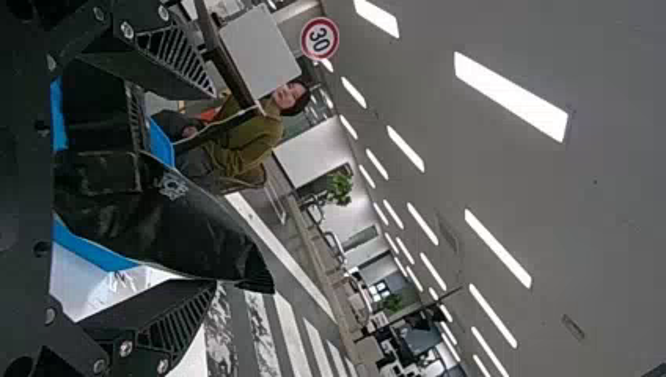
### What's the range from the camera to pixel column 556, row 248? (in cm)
325.4 centimetres.

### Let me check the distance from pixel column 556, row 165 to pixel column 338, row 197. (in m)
5.130 metres.

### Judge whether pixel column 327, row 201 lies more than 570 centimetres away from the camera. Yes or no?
Yes.

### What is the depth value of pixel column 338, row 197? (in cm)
750.3 centimetres.

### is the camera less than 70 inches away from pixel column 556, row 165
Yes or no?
No.

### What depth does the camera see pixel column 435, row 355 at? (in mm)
7863 millimetres.

